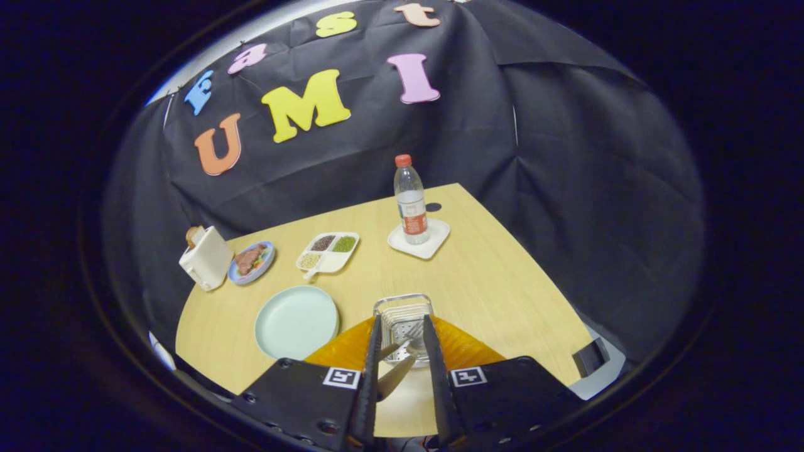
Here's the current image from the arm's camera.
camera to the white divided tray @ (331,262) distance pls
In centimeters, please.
45.9
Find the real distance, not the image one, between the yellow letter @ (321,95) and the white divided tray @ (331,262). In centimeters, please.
75.7
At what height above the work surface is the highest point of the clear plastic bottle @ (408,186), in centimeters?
22.2
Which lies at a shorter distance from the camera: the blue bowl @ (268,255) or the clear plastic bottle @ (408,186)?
clear plastic bottle
